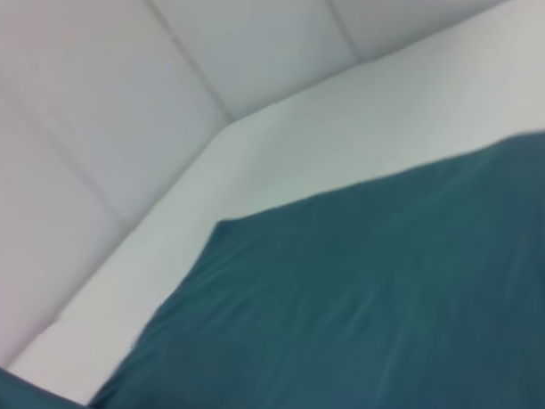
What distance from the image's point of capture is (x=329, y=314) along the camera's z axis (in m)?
0.479

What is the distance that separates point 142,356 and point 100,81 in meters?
0.641

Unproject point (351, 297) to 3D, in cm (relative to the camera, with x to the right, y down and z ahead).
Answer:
(7.0, 8.3, 48.0)

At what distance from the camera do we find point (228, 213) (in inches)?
32.66

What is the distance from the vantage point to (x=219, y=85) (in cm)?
123.9

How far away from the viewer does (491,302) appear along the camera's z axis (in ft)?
1.248

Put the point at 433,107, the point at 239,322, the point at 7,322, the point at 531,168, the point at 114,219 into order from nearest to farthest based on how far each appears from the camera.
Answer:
the point at 531,168 < the point at 239,322 < the point at 433,107 < the point at 7,322 < the point at 114,219

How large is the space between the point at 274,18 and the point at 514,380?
879 mm

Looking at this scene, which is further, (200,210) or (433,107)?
(200,210)

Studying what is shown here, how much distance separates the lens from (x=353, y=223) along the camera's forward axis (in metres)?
0.580

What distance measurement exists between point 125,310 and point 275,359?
1.195 ft

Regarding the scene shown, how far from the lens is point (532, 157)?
48.5 cm

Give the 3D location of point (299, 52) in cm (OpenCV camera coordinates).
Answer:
(5.4, -30.2, 107.6)

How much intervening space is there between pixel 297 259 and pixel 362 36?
561 millimetres

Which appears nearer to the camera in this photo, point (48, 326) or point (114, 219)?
point (48, 326)

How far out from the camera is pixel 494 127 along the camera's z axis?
1.866 ft

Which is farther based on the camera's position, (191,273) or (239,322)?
(191,273)

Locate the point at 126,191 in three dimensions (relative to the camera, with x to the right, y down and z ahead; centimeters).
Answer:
(-29.0, -2.6, 107.8)

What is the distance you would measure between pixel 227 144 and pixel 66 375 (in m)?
0.583

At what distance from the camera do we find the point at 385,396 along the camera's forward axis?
0.367 meters

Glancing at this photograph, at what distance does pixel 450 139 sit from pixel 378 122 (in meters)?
0.172

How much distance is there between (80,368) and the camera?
70.5 centimetres

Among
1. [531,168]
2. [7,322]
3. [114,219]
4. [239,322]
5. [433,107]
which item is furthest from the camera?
[114,219]
